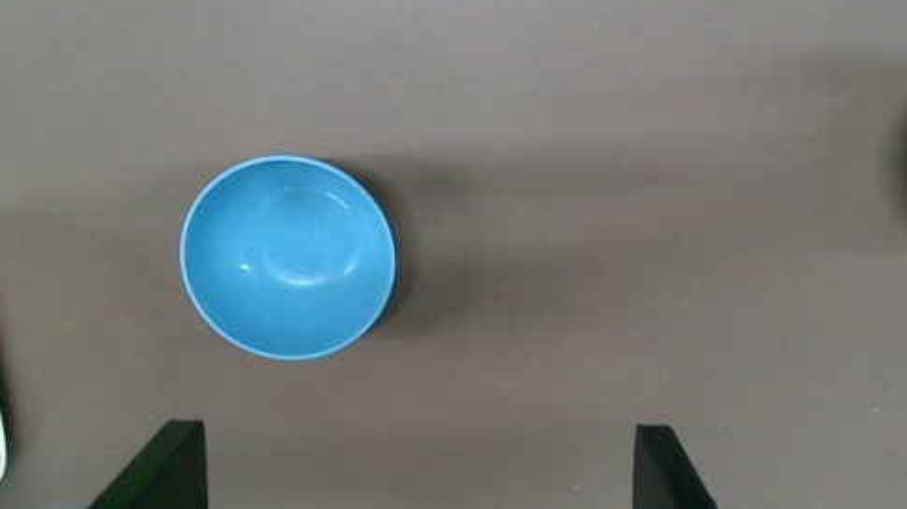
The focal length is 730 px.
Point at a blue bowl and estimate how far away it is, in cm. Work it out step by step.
Location: (287, 242)
Edge pixels: (180, 257), (395, 257)
Apparent size = 395 − 180 = 215 px
Real size ≈ 13.4 cm
Distance = focal length × real size ÷ apparent size = 730 × 13.4 ÷ 215 = 45.5 cm
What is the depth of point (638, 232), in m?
0.513
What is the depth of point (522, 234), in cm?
51.1
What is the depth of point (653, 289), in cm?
52.1
